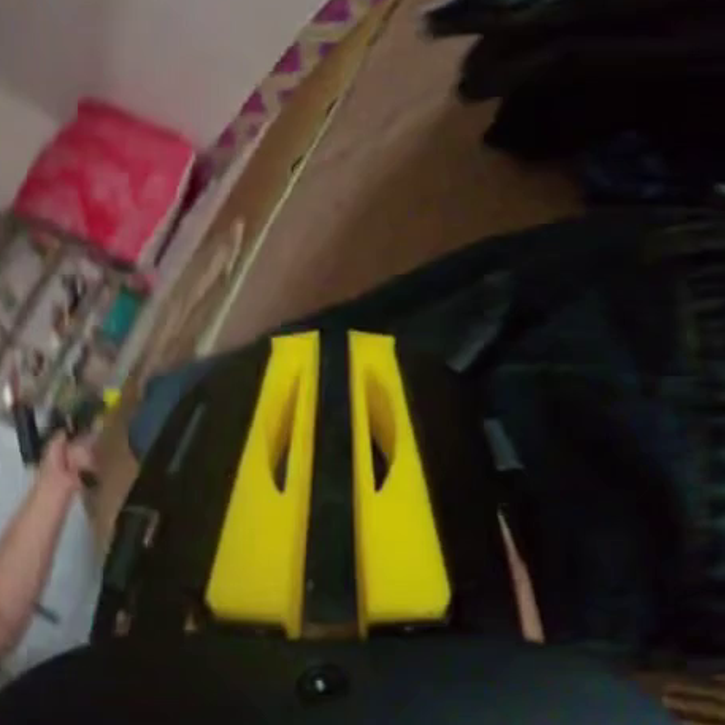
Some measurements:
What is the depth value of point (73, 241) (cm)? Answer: Approximately 228.3 cm.
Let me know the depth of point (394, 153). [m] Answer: 0.574 m from the camera.
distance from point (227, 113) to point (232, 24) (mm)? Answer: The distance is about 566 mm.
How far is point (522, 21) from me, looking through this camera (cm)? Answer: It's 20.4 cm away.
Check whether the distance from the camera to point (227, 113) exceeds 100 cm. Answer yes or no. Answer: Yes.
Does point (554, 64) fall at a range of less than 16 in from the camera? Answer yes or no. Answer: Yes.
